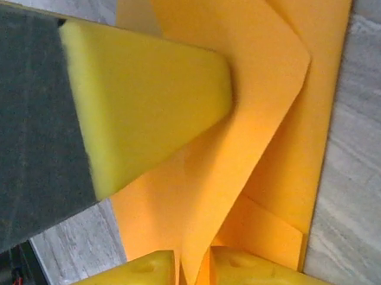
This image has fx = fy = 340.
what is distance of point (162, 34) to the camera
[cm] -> about 11.1 centimeters
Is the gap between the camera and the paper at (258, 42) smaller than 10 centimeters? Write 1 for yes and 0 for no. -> 1
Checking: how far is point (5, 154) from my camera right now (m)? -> about 0.065 meters
